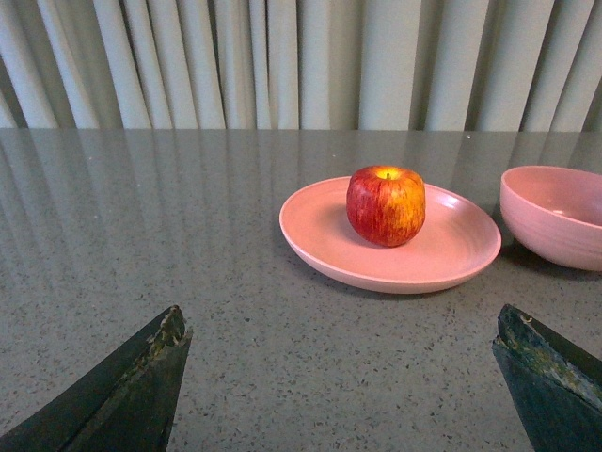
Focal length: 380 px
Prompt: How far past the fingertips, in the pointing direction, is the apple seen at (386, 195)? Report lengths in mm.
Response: roughly 200 mm

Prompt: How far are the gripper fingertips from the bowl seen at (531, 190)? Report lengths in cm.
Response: roughly 36.0 cm

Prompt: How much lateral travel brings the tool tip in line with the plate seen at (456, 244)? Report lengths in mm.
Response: 133 mm right

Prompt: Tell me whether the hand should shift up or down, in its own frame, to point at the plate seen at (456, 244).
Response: down

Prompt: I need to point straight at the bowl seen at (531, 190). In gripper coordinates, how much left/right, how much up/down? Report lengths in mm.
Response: 225 mm right / 83 mm down

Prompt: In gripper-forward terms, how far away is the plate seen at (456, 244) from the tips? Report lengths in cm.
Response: roughly 21.1 cm

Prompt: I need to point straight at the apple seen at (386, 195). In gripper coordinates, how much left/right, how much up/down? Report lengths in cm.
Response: 6.0 cm right / 5.7 cm down

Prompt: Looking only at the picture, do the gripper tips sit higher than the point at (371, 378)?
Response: yes

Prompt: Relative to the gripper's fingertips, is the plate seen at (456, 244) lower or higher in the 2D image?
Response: higher

